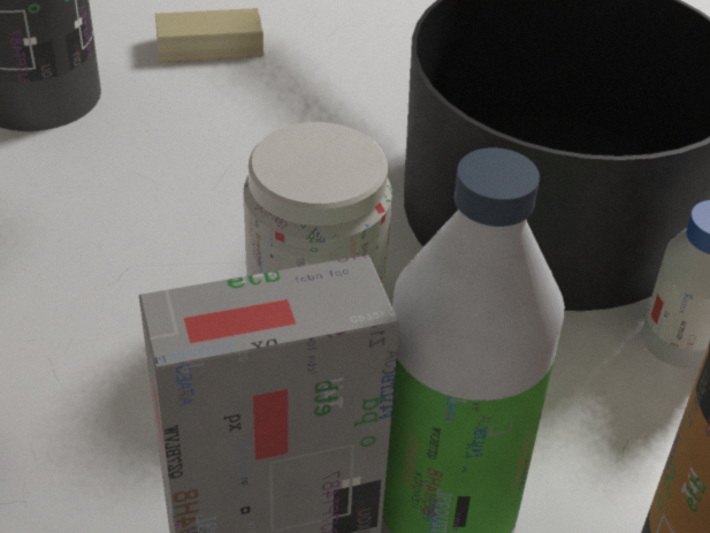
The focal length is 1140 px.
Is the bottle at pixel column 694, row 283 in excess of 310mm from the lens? Yes
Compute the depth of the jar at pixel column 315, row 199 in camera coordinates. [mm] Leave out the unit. 574
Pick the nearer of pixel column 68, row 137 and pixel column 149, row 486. pixel column 149, row 486
